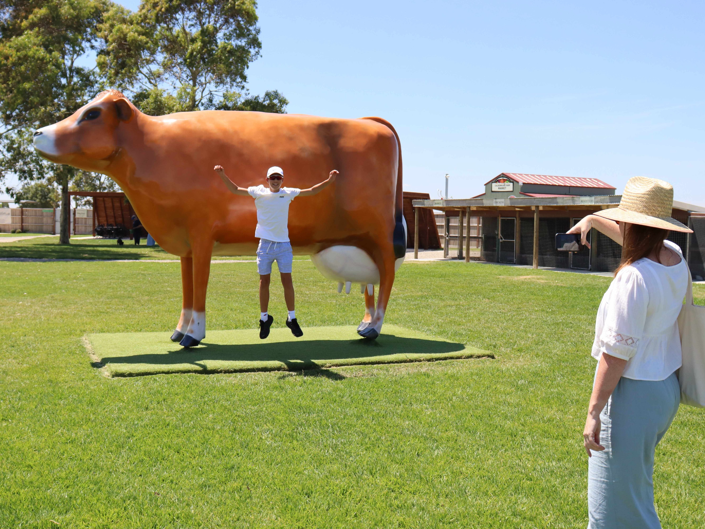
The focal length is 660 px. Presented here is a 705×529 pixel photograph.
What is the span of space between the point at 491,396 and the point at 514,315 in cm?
534

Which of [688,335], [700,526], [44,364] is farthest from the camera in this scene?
[44,364]

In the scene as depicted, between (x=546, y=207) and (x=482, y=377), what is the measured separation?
51.4ft

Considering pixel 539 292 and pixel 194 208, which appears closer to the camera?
pixel 194 208

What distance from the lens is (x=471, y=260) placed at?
1015 inches

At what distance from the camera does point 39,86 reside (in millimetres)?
22422

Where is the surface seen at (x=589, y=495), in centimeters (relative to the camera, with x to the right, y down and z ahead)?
(92, 90, 260)

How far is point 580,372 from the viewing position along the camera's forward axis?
681cm

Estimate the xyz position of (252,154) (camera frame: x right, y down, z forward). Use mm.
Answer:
(-1111, -1230, 7390)

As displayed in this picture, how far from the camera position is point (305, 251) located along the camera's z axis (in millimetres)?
8043

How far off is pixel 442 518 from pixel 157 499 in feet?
5.08

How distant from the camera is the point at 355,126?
316 inches

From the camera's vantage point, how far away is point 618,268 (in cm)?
263

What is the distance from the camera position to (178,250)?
7.45m

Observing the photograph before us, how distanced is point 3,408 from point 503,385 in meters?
4.28

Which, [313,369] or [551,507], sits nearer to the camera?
[551,507]

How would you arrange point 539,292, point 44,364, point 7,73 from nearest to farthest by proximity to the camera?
point 44,364 → point 539,292 → point 7,73

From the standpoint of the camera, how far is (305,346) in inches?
304

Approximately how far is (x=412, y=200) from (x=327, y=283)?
1298 cm

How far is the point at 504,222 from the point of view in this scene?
981 inches

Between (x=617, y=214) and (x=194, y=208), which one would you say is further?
(x=194, y=208)

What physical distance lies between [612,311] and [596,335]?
0.17 meters

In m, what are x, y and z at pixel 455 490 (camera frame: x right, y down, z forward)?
(0.59, 1.30, 3.83)
